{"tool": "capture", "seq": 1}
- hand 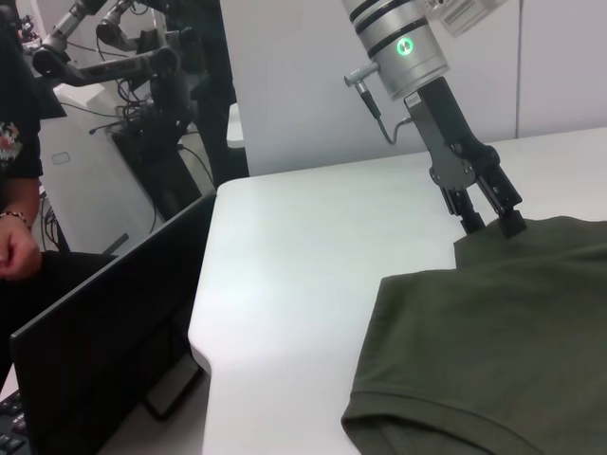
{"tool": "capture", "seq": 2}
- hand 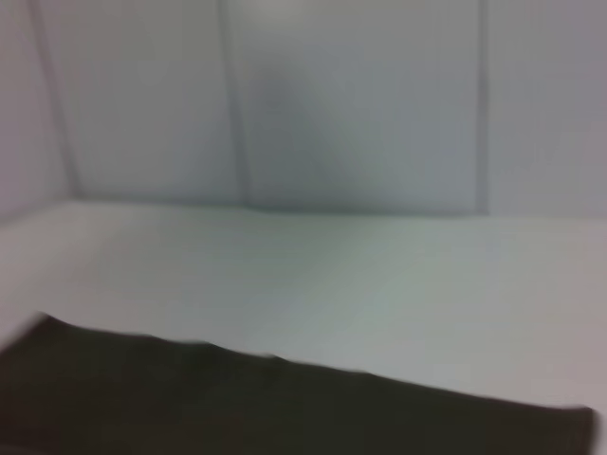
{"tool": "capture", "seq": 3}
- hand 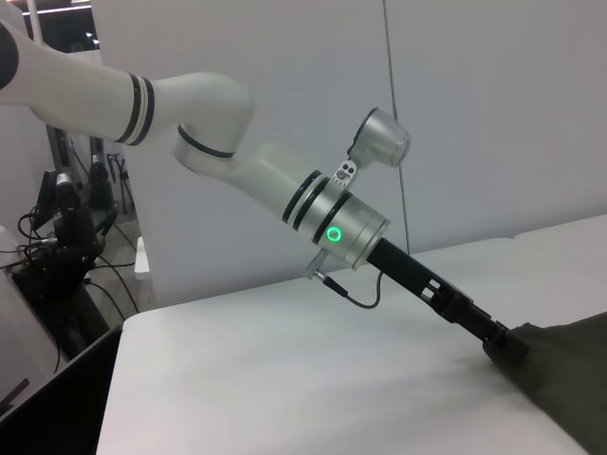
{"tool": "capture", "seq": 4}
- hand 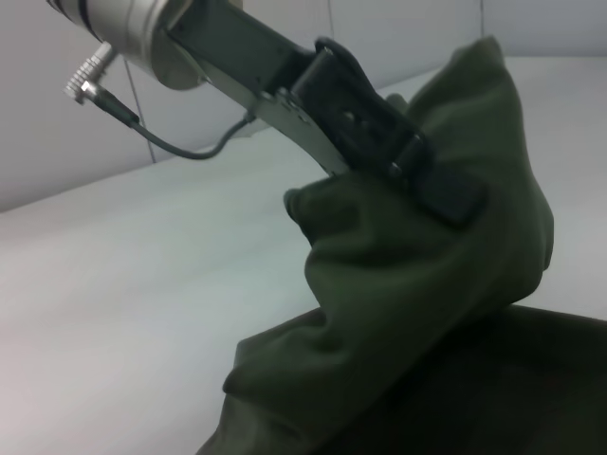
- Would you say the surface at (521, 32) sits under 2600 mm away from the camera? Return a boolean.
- true
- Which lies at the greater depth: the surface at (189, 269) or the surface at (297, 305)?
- the surface at (189, 269)
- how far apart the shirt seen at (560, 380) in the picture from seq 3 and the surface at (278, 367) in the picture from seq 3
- 267 mm
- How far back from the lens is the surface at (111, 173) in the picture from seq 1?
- 1695 mm
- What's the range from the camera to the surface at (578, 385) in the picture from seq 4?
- 322 mm
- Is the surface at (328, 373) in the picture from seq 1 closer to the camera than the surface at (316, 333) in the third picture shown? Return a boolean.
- true
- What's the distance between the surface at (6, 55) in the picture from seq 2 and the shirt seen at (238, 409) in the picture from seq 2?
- 779 mm
